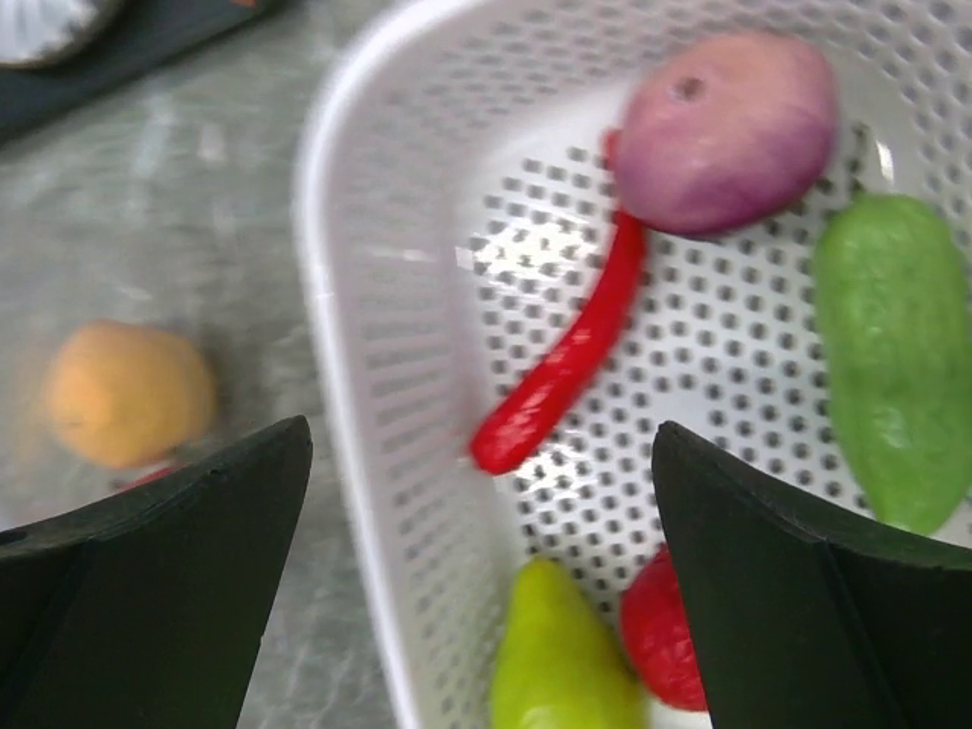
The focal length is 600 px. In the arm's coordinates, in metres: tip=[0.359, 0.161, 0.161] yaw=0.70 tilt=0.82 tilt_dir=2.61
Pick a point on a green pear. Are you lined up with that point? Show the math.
Green pear: pixel (562, 676)
Spot straight below the gripper: (577, 376)
Error right in the picture: about 0.002 m
Error up in the picture: about -0.119 m
Picture right, in the arm's axes = (cos(yaw), sin(yaw)) = (cos(0.70), sin(0.70)) = (0.765, 0.644)
Picture up, in the arm's axes = (-sin(yaw), cos(yaw)) = (-0.644, 0.765)
Move = error right * picture right + error up * picture up = 0.002 * (0.765, 0.644) + (-0.119) * (-0.644, 0.765) = (0.078, -0.090) m
New position = tip + move = (0.359, 0.161) + (0.078, -0.090) = (0.437, 0.071) m
Length of the move = sqrt(0.078^2 + (-0.090)^2) = 0.119 m
Lined up (within 0.02 m)? 0.119 >= 0.02, so no
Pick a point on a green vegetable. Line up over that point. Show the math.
Green vegetable: pixel (889, 266)
Spot straight below the gripper: (577, 376)
Error right in the picture: about 0.110 m
Error up in the picture: about 0.044 m
Picture right, in the arm's axes = (cos(yaw), sin(yaw)) = (cos(0.70), sin(0.70)) = (0.765, 0.644)
Picture up, in the arm's axes = (-sin(yaw), cos(yaw)) = (-0.644, 0.765)
Move = error right * picture right + error up * picture up = 0.110 * (0.765, 0.644) + 0.044 * (-0.644, 0.765) = (0.056, 0.104) m
New position = tip + move = (0.359, 0.161) + (0.056, 0.104) = (0.415, 0.265) m
Length of the move = sqrt(0.056^2 + 0.104^2) = 0.118 m
Lined up before the move (within 0.02 m)? 0.118 >= 0.02, so no
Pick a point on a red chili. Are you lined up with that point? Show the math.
Red chili: pixel (532, 410)
Spot straight below the gripper: (577, 376)
Error right in the picture: about -0.019 m
Error up in the picture: about -0.015 m
Picture right, in the arm's axes = (cos(yaw), sin(yaw)) = (cos(0.70), sin(0.70)) = (0.765, 0.644)
Picture up, in the arm's axes = (-sin(yaw), cos(yaw)) = (-0.644, 0.765)
Move = error right * picture right + error up * picture up = -0.019 * (0.765, 0.644) + (-0.015) * (-0.644, 0.765) = (-0.005, -0.024) m
New position = tip + move = (0.359, 0.161) + (-0.005, -0.024) = (0.354, 0.137) m
Length of the move = sqrt((-0.005)^2 + (-0.024)^2) = 0.025 m
Lined up (within 0.02 m)? 0.025 >= 0.02, so no
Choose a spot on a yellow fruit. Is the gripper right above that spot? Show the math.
Yellow fruit: pixel (129, 394)
Spot straight below the gripper: (577, 376)
Error right in the picture: about -0.218 m
Error up in the picture: about -0.014 m
Picture right, in the arm's axes = (cos(yaw), sin(yaw)) = (cos(0.70), sin(0.70)) = (0.765, 0.644)
Picture up, in the arm's axes = (-sin(yaw), cos(yaw)) = (-0.644, 0.765)
Move = error right * picture right + error up * picture up = -0.218 * (0.765, 0.644) + (-0.014) * (-0.644, 0.765) = (-0.158, -0.151) m
New position = tip + move = (0.359, 0.161) + (-0.158, -0.151) = (0.201, 0.010) m
Length of the move = sqrt((-0.158)^2 + (-0.151)^2) = 0.219 m
Lined up (within 0.02 m)? 0.219 >= 0.02, so no
